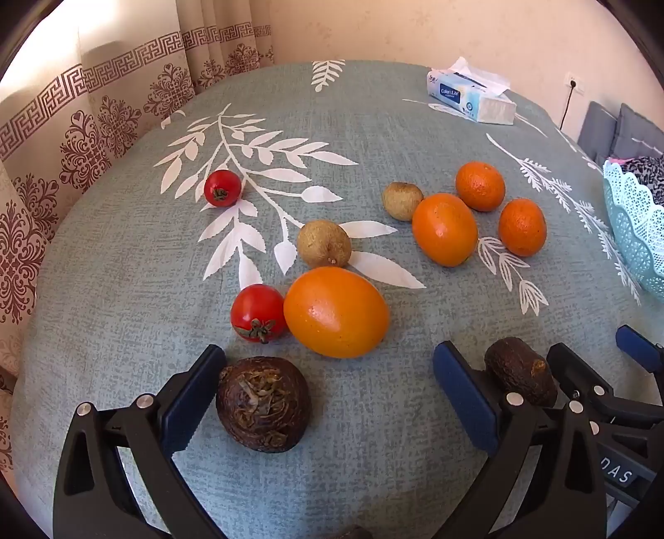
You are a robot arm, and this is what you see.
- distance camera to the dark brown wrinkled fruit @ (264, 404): 0.078 metres
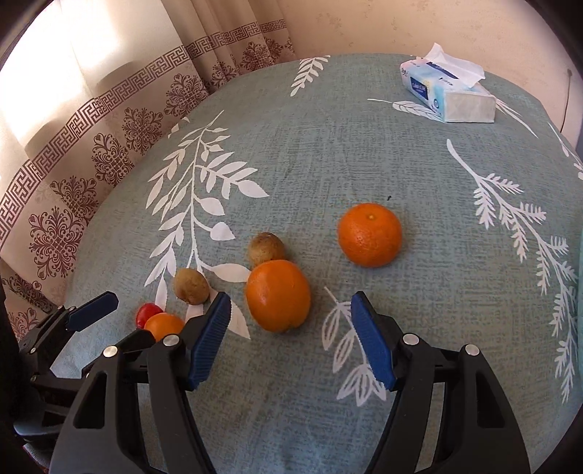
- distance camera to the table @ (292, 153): 0.221 metres
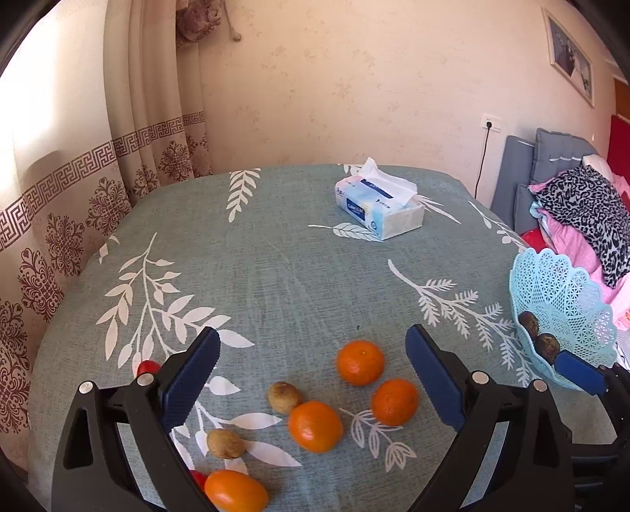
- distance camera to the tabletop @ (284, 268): 0.296 metres
